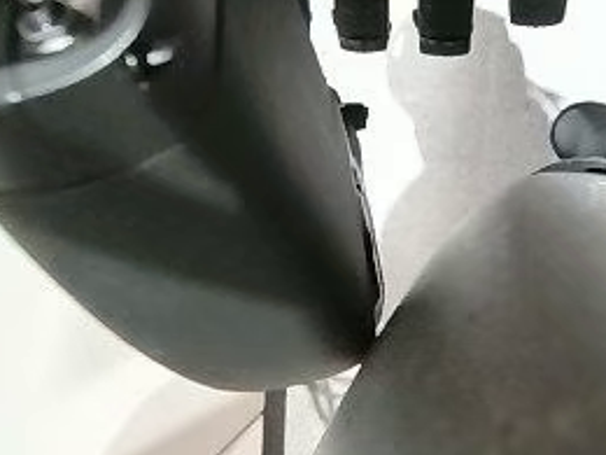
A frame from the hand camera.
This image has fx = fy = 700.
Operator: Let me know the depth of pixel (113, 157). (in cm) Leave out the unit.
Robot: 5.8
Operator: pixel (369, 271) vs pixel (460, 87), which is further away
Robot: pixel (460, 87)
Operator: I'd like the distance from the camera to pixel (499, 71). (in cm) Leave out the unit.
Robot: 69.0
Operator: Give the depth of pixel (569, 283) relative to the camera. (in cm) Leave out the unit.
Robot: 8.5
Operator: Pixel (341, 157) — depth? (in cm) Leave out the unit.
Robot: 8.2
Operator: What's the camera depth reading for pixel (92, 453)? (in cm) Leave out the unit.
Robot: 46.0
